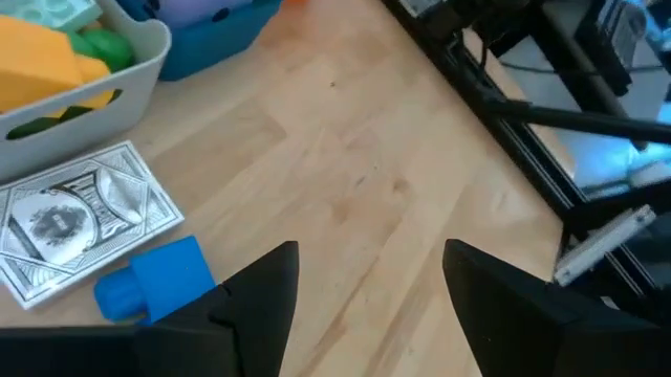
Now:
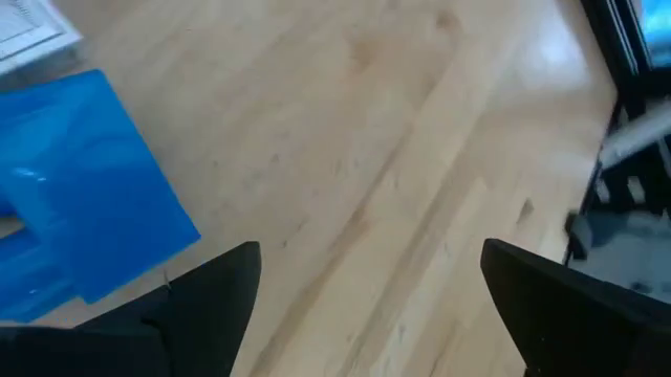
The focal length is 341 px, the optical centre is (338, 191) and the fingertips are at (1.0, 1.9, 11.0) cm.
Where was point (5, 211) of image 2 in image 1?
[142, 307]
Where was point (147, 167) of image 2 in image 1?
[208, 281]
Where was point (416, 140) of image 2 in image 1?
[381, 268]
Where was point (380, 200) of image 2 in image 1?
[354, 311]
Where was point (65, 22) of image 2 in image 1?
[179, 212]
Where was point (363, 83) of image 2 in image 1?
[342, 228]
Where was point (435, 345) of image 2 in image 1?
out of view
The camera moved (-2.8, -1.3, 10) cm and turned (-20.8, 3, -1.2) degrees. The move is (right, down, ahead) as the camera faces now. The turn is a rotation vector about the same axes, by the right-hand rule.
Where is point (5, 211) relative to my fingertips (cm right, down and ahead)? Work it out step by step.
Match in image 1: (142, 307)
Lens distortion: small
With the camera's turn undone = (142, 307) rotated by (20.8, -3, 1.2) degrees = (127, 176)
Disparity in x = 127 − 5 = 122 px
Pixels from centre = 127 − 338 = -211 px
Depth = (focal length × move right − pixels from centre × move ahead) / disparity = (341 × (-2.8) − (-211) × 10) / 122 = (-954.8 − (-2110)) / 122 = 1155.2 / 122 = 9.5 cm
Right of the camera = (x − centre x) × depth / focal length = (5 − 338) × 9.5 / 341 = -9.3 cm
Down from the camera = (y − centre y) × depth / focal length = (211 − 191) × 9.5 / 341 = 0.6 cm
From the fingertips = (right, down, depth) − fingertips = (-9.3, 0.6, 9.5) − (1.0, 1.9, 11.0) = (-10.3, -1.3, -1.5) cm
Would closing now pinch that exact spot? no
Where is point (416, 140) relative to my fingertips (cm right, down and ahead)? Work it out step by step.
Match in image 1: (381, 268)
Lens distortion: small
With the camera's turn undone = (381, 268) rotated by (20.8, -3, 1.2) degrees = (362, 143)
Disparity in x = 362 − 416 = -54 px
Pixels from centre = 362 − 338 = 24 px
Depth = (focal length × move right − pixels from centre × move ahead) / disparity = (341 × (-2.8) − 24 × 10) / (-54) = (-954.8 − 240) / (-54) = -1194.8 / (-54) = 22.1 cm
Right of the camera = (x − centre x) × depth / focal length = (416 − 338) × 22.1 / 341 = 5.1 cm
Down from the camera = (y − centre y) × depth / focal length = (140 − 191) × 22.1 / 341 = -3.3 cm
From the fingertips = (right, down, depth) − fingertips = (5.1, -3.3, 22.1) − (1.0, 1.9, 11.0) = (4.1, -5.2, 11.1) cm
Would closing now pinch that exact spot? no
